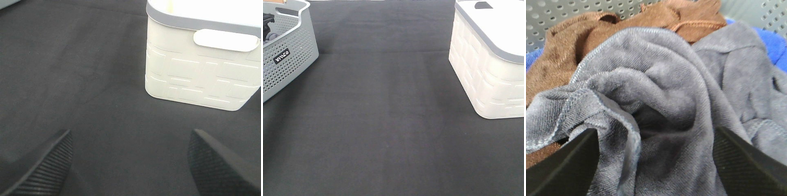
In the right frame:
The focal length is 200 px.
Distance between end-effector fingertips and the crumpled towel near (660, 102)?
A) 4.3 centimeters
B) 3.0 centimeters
A
